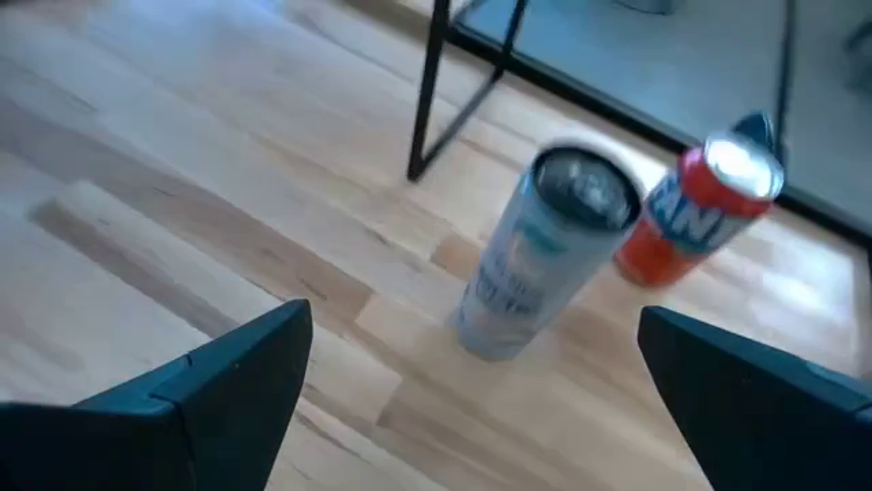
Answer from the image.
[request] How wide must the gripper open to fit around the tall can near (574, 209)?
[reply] roughly 5.1 centimetres
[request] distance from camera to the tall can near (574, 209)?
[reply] roughly 19.3 centimetres
